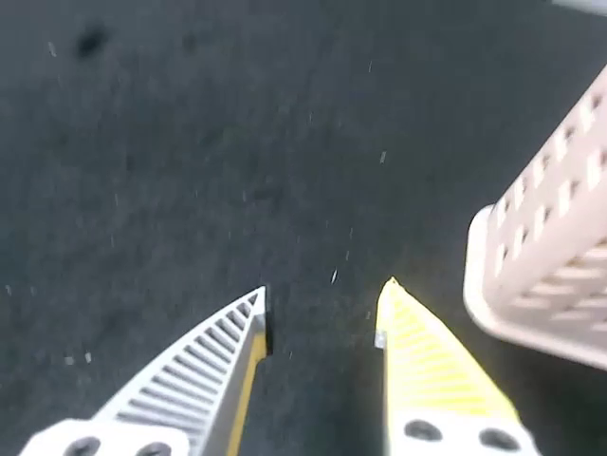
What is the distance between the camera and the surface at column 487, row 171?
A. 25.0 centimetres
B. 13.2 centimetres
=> A
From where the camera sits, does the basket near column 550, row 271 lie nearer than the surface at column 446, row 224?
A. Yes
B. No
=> A
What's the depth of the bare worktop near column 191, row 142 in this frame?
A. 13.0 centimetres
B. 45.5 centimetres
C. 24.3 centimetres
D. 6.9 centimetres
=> C
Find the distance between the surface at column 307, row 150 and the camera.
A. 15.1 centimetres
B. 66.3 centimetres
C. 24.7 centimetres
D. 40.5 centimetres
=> C
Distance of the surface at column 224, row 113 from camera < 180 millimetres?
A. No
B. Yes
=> A
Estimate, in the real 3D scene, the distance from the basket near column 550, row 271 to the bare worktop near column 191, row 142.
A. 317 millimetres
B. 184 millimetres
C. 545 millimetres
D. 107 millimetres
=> B
